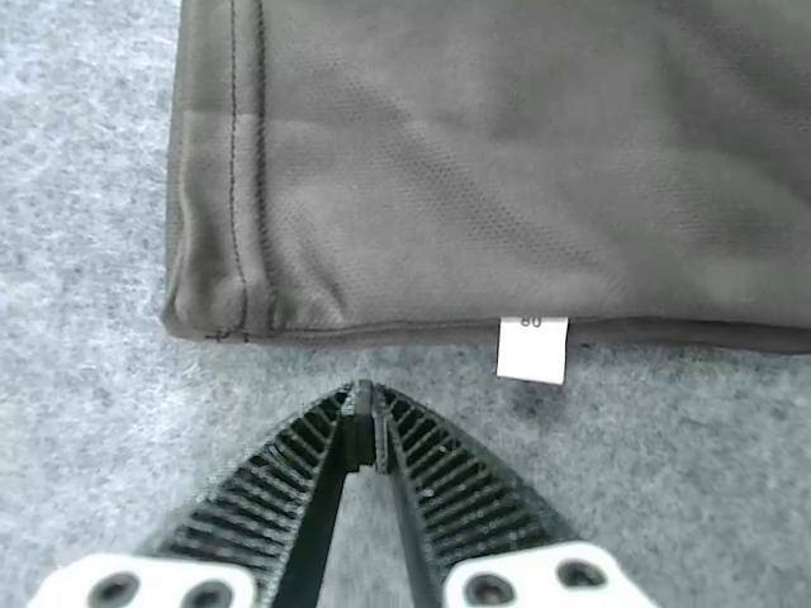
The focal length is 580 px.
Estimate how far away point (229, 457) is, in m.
0.13
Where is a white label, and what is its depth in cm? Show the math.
Pixel: (531, 348)
Opposite edges: (498, 347), (565, 351)
Apparent span = sqrt((565 - 498)^2 + (351 - 347)^2) = 67 px
Actual span ≈ 1.4 cm
Distance from the camera = focal length * actual span / apparent span = 580 * 1.4 / 67 = 12.1 cm
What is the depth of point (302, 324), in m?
0.13
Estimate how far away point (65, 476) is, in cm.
13.4
